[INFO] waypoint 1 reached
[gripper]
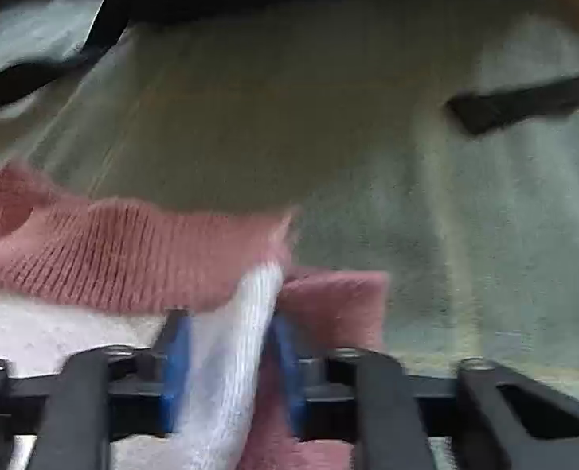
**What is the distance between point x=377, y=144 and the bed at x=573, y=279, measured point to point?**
Point x=377, y=144 and the bed at x=573, y=279 are 10.4 cm apart.

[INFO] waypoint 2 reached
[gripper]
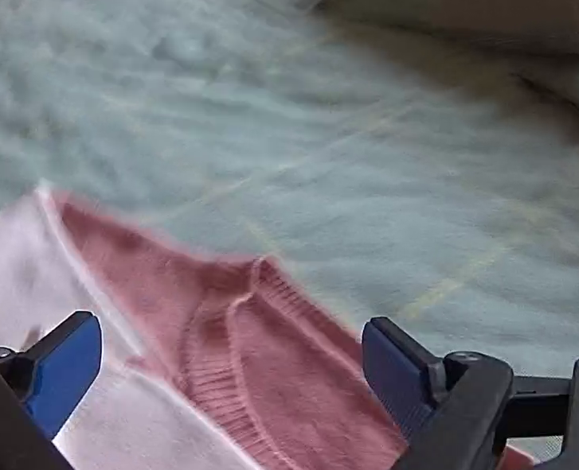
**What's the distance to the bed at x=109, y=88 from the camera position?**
From where the picture was taken, the bed at x=109, y=88 is about 51.6 cm away.

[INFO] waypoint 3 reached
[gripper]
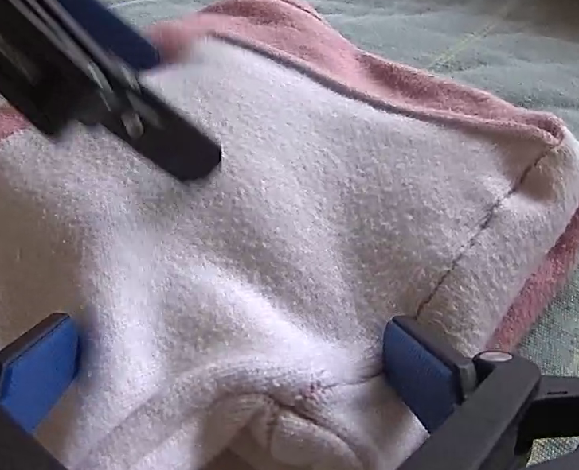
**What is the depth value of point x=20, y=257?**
The image puts point x=20, y=257 at a depth of 18.1 cm.

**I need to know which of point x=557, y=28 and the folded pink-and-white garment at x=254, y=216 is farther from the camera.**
Of point x=557, y=28 and the folded pink-and-white garment at x=254, y=216, the one sitting further away is point x=557, y=28.

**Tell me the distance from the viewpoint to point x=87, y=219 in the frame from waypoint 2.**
The camera sees point x=87, y=219 in the frame from waypoint 2 at a depth of 36.1 cm.

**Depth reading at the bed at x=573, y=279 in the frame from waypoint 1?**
In camera coordinates, the bed at x=573, y=279 in the frame from waypoint 1 has a depth of 19.6 cm.

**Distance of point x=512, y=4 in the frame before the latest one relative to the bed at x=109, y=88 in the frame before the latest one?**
Between the bed at x=109, y=88 in the frame before the latest one and point x=512, y=4 in the frame before the latest one, the distance is 40.9 cm.

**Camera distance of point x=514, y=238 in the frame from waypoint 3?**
The distance between the camera and point x=514, y=238 in the frame from waypoint 3 comes out to 17.6 cm.

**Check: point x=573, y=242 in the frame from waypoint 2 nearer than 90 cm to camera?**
yes

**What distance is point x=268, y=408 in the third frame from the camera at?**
By my estimate, point x=268, y=408 in the third frame is 13.2 cm from the camera.

